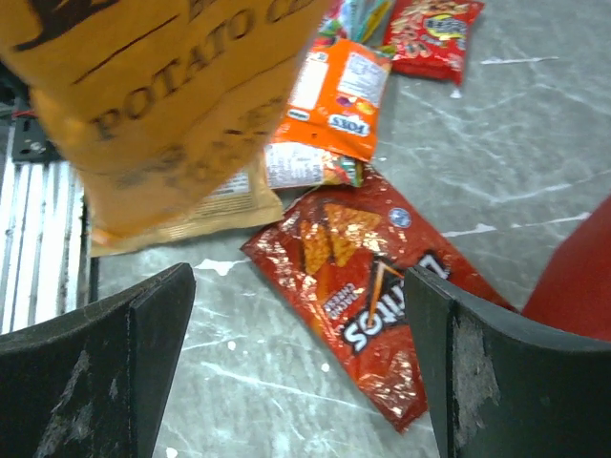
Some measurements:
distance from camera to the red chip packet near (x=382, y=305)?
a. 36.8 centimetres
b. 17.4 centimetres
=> a.
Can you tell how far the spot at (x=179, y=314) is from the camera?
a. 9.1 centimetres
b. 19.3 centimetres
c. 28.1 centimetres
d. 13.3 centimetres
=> d.
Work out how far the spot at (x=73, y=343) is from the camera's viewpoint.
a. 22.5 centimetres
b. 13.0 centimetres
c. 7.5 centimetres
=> c.
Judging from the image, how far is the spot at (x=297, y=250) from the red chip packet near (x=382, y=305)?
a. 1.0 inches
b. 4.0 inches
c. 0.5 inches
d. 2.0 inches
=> b.
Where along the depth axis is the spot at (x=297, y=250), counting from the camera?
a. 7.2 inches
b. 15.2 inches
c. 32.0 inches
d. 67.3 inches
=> b.
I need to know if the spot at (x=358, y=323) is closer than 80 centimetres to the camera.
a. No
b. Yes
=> b.
